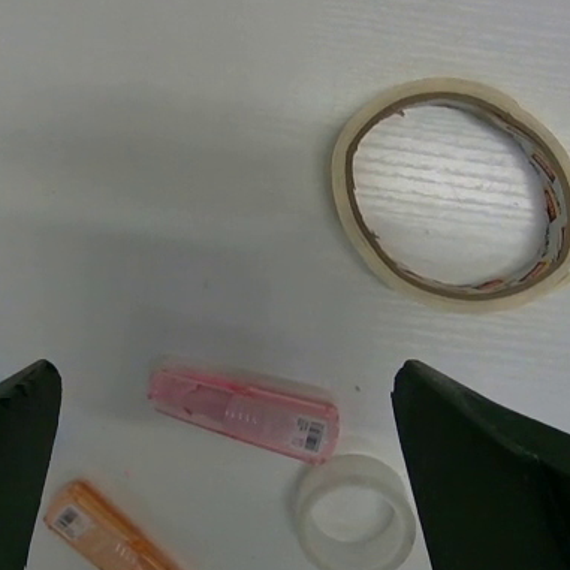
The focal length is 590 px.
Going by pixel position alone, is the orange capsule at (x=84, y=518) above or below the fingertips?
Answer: below
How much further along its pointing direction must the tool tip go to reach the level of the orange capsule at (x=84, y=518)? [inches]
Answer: 0.7in
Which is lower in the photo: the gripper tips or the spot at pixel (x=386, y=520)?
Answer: the spot at pixel (x=386, y=520)
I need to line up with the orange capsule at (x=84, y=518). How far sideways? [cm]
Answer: 6.6cm to the left
